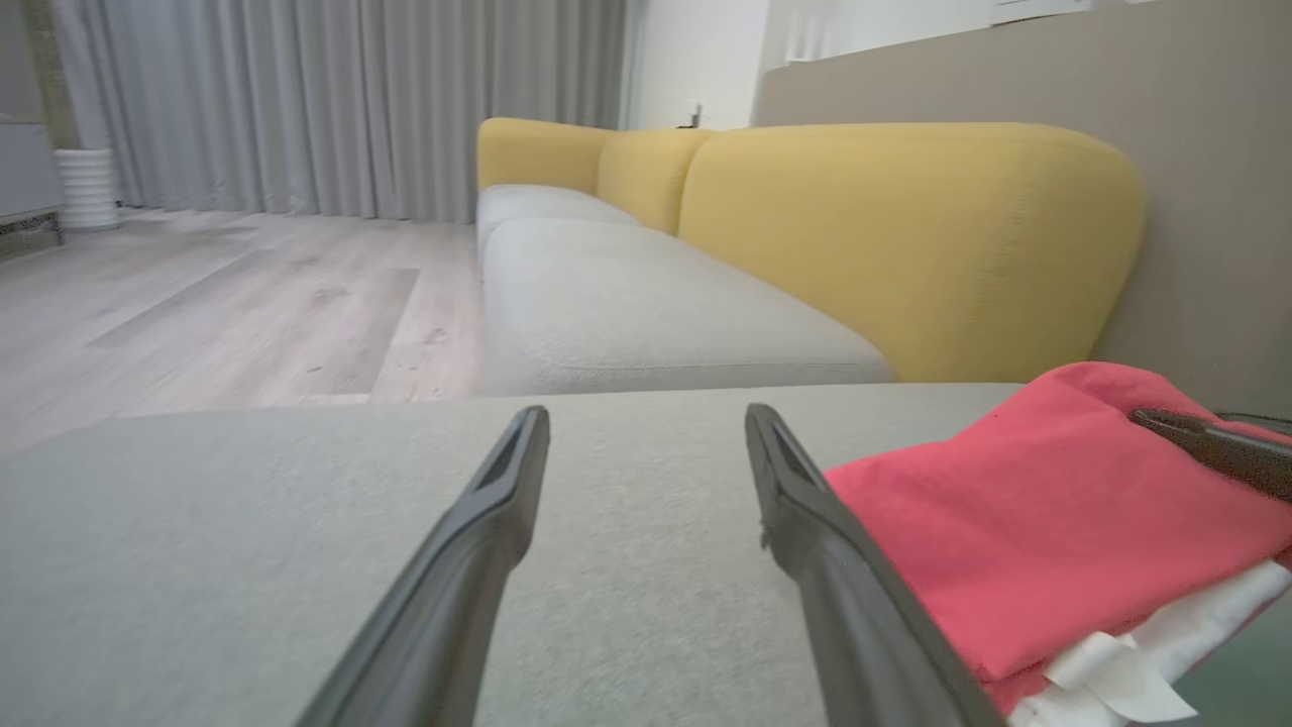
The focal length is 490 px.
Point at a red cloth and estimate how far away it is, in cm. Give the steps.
Location: (1052, 521)
Edges: (1006, 402), (1136, 622)
Size in pixels = √((1136 − 1006)² + (622 − 402)²) = 256 px
Actual size ≈ 10.8 cm
Distance = focal length × actual size ÷ size in pixels = 490 × 10.8 ÷ 256 = 20.7 cm
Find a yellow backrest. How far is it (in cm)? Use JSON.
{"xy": [949, 233], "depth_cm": 68.7}
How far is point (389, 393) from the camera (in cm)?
111.7
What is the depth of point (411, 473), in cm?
28.7
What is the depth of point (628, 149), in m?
2.125
